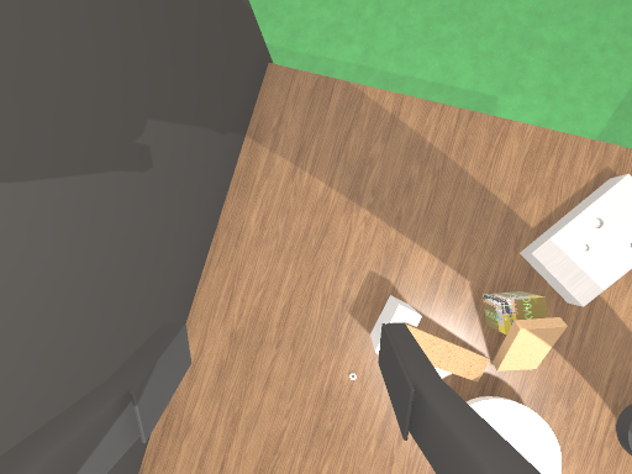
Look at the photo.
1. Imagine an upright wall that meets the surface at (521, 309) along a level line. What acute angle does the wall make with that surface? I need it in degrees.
approx. 90°
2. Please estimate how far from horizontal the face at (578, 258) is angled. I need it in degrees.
approx. 0°
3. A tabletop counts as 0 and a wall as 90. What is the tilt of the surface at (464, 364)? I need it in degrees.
approx. 28°
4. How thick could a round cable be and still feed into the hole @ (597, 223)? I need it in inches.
approx. 0.6 inches
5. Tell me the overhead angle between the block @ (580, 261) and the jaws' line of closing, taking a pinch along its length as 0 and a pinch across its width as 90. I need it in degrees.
approx. 41°
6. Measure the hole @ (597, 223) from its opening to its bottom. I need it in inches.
approx. 0.2 inches
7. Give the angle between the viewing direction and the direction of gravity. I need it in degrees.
approx. 7°
